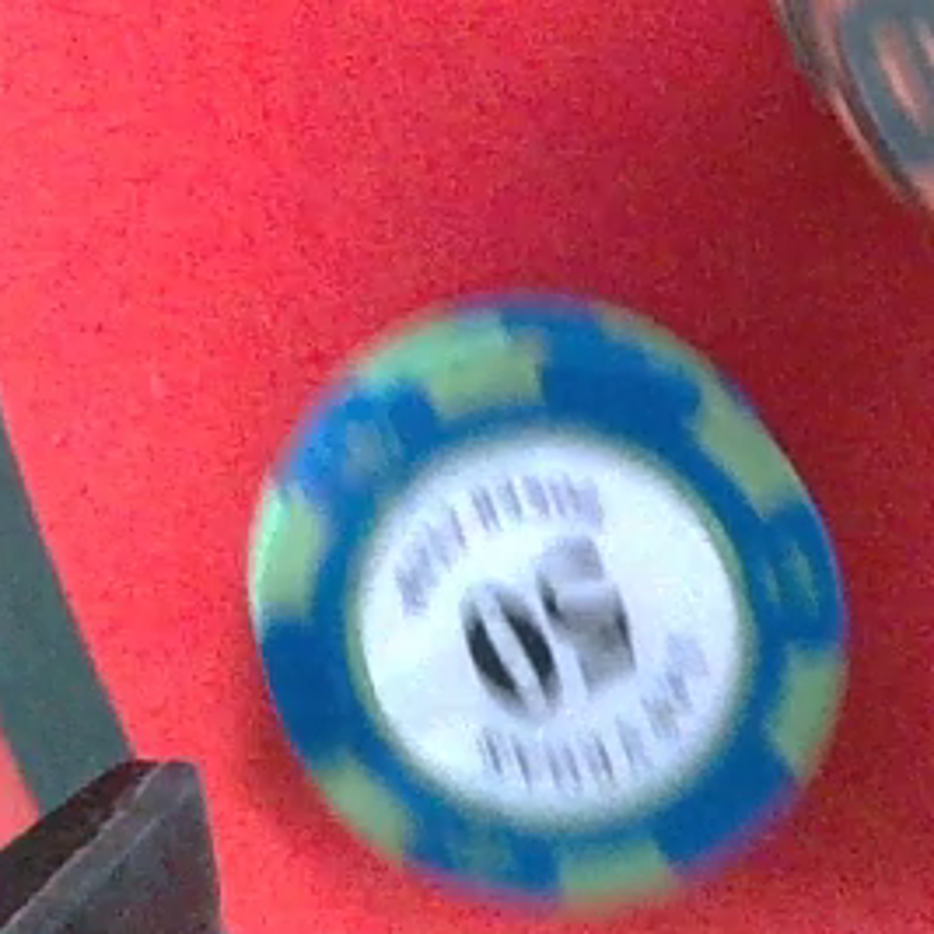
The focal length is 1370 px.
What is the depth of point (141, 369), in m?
0.102
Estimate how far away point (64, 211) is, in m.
0.101
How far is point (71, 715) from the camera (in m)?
0.106
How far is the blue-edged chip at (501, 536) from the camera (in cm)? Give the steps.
Real size ≈ 4.3 cm
Opposite edges: (386, 339), (698, 874)
Size in the image = √((698 - 386)² + (874 - 339)²) = 619 px
Distance from the camera = focal length × real size / size in the image = 1370 × 4.3 / 619 = 9.5 cm
